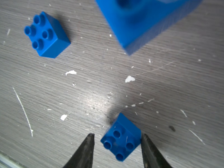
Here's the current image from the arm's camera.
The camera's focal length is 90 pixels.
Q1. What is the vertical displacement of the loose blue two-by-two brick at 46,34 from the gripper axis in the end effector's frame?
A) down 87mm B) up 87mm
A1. B

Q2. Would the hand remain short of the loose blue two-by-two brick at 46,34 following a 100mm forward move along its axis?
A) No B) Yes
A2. A

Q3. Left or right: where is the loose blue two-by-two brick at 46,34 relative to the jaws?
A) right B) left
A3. B

